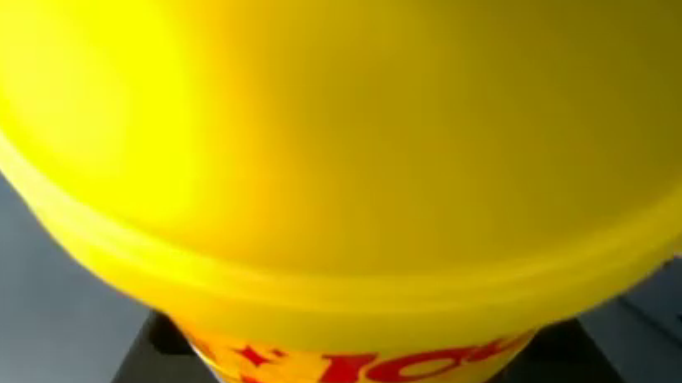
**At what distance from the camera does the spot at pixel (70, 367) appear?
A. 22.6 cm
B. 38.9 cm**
A.

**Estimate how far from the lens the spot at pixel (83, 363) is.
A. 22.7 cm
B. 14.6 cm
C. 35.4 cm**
A.

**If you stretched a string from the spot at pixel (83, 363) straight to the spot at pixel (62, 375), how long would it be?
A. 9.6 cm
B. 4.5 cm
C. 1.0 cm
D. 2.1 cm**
C.

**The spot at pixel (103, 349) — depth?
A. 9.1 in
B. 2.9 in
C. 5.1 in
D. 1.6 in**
A.

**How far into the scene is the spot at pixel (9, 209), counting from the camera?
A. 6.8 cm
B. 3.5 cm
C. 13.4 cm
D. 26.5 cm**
D.

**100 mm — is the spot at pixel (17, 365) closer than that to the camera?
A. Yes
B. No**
B.

